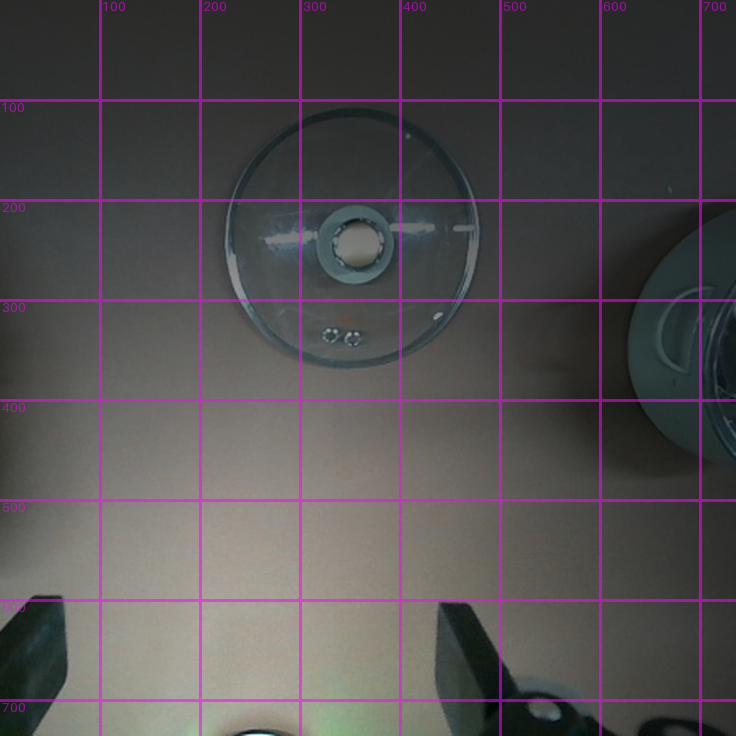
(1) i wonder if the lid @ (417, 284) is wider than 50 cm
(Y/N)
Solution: N
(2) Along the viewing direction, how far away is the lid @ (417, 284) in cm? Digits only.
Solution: 61.5
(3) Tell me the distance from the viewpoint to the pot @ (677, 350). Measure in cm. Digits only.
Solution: 52.0
